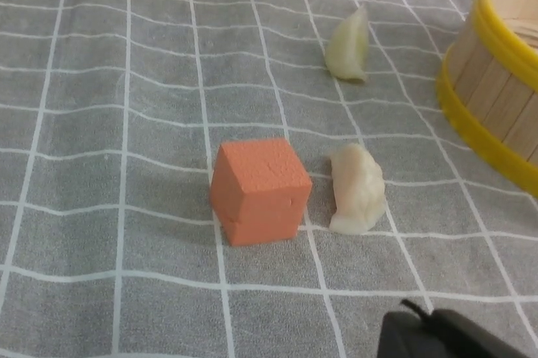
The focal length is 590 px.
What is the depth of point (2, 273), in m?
0.261
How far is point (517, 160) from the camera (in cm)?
35.5
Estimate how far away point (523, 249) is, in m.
0.318
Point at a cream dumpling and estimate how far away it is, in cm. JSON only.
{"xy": [357, 188], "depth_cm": 31.6}
